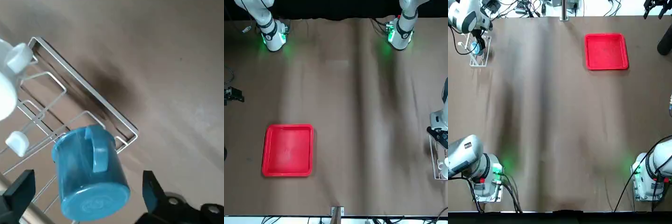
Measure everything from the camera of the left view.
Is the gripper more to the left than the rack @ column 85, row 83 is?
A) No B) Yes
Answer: A)
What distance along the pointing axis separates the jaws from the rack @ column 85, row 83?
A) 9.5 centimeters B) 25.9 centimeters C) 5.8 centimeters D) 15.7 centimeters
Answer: D)
